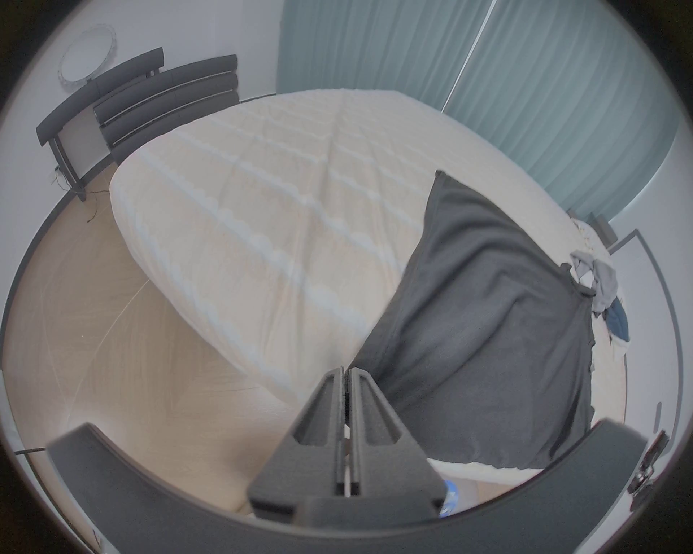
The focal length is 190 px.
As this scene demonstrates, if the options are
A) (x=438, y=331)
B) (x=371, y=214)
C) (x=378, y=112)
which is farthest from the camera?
(x=378, y=112)

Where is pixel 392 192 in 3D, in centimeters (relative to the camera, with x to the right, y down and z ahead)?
(6.6, -11.9, 24.6)

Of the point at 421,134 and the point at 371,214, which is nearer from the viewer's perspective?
the point at 371,214

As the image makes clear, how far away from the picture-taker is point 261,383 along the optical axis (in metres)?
0.127

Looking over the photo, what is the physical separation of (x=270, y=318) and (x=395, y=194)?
224mm

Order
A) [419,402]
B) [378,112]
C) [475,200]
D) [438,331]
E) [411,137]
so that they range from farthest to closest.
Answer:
[378,112] > [411,137] > [475,200] > [438,331] > [419,402]

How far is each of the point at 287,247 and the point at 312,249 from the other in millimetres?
24

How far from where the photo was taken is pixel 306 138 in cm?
27.4

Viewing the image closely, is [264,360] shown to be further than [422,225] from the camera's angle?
No

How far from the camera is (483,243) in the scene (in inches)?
8.95

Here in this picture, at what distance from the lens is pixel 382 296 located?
168 millimetres

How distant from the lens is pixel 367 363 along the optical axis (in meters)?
0.126

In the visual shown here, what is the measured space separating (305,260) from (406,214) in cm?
14.8

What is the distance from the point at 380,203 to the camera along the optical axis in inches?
8.95

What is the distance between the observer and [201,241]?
153 millimetres

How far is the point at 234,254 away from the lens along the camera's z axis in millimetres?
155

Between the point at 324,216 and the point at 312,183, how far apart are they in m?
0.057

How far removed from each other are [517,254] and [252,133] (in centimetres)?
50.6

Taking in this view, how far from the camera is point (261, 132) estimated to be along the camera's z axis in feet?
0.867

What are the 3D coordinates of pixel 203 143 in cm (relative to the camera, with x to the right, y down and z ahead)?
(-24.1, -22.6, 22.4)

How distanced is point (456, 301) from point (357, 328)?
0.338 ft

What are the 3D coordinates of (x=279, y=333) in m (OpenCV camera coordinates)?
(-0.051, 0.044, 0.137)

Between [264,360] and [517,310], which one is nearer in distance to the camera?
[264,360]
